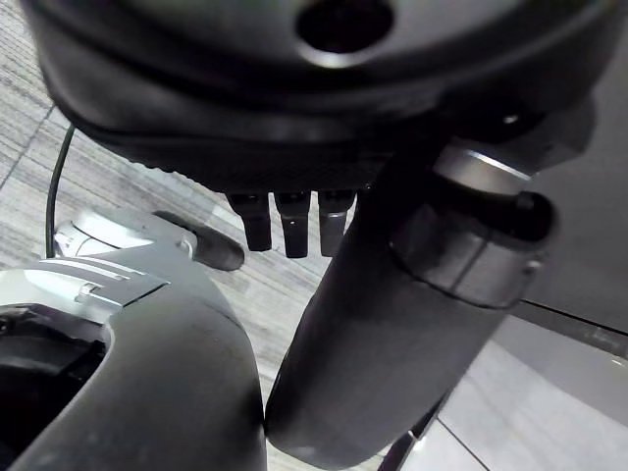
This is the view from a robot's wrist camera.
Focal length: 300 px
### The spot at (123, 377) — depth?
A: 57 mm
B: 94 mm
B

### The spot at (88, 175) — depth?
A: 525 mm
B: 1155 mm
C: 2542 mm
A

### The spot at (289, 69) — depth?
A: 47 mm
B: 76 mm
A

